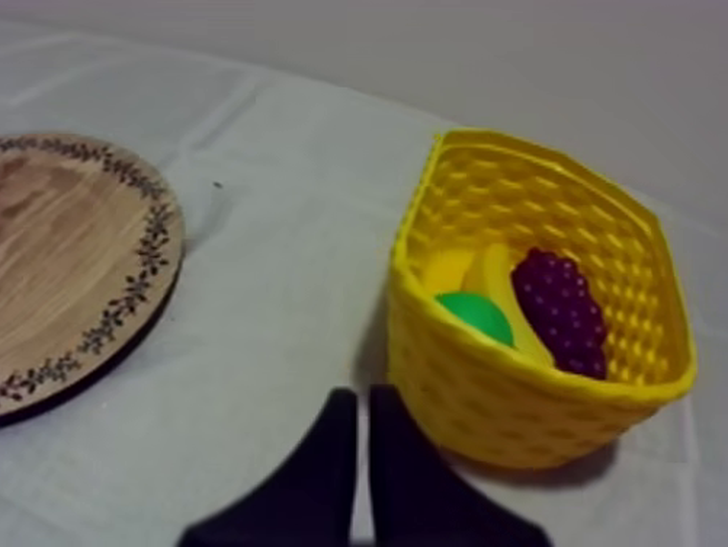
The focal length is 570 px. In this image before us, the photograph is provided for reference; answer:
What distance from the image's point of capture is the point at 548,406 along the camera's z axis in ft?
0.816

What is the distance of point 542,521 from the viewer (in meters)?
0.289

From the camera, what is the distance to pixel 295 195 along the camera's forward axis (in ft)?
1.535

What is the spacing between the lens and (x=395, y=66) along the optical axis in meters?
0.625

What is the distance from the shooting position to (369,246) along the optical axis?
44.0 cm

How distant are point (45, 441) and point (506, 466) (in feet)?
0.847

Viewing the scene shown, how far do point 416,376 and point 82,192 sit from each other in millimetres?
305

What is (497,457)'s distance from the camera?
0.975ft

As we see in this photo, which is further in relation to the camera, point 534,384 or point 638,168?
point 638,168

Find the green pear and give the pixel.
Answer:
(471, 316)

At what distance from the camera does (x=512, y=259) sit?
0.434m

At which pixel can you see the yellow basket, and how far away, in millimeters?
[523,402], 253 millimeters

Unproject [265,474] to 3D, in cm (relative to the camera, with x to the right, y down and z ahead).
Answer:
(-5.3, 10.6, 28.3)

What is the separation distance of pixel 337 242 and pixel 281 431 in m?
0.174

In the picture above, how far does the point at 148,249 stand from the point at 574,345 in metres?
0.294

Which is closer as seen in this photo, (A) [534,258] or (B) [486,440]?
(B) [486,440]

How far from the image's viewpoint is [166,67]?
60.6cm

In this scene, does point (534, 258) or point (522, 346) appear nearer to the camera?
point (522, 346)

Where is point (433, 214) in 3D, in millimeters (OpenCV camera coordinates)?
(47, -40, 383)

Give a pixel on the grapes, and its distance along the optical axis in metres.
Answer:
(561, 309), 0.366 metres

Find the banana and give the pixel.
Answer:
(506,288)
